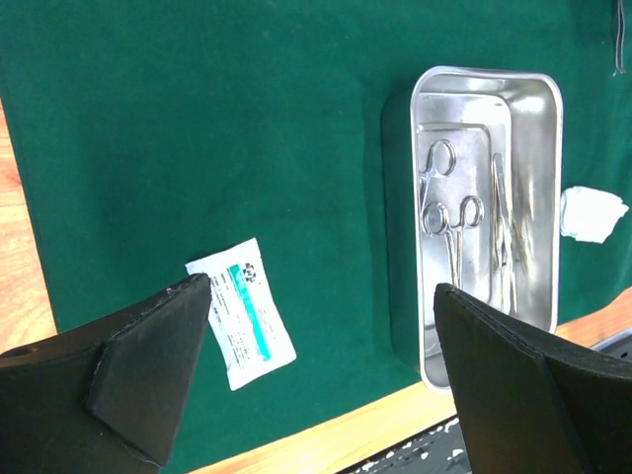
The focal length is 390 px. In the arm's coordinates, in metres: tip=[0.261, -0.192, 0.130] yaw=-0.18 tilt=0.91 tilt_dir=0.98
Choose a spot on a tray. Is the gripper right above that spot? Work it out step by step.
Tray: at (490, 113)
Spot straight below the gripper: (242, 256)
Offset right in the image: about 0.220 m
Offset up in the image: about 0.121 m
Image right, in the arm's axes = (cos(yaw), sin(yaw)) = (cos(-0.18), sin(-0.18)) = (0.984, -0.179)
Image up, in the arm's axes = (-sin(yaw), cos(yaw)) = (0.179, 0.984)
Move = offset right * image right + offset up * image up = 0.220 * (0.984, -0.179) + 0.121 * (0.179, 0.984) = (0.238, 0.080) m
New position = tip + move = (0.261, -0.192) + (0.238, 0.080) = (0.499, -0.112) m
Distance to move = sqrt(0.238^2 + 0.080^2) = 0.251 m
Lined up (within 0.02 m)? 0.251 >= 0.02, so no
